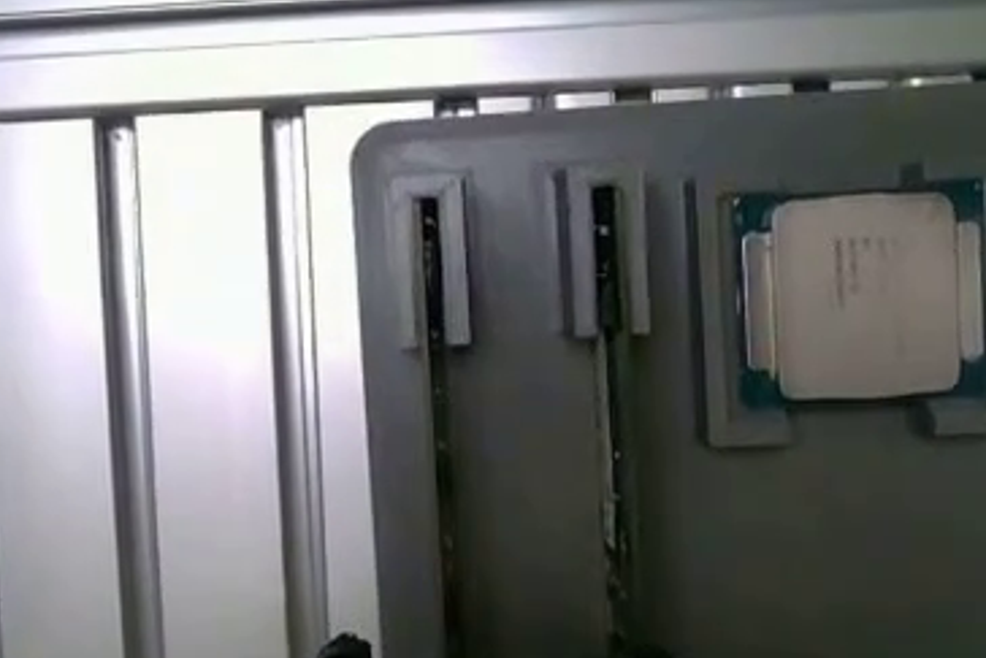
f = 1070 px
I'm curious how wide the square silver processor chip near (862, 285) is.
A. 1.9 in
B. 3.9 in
A
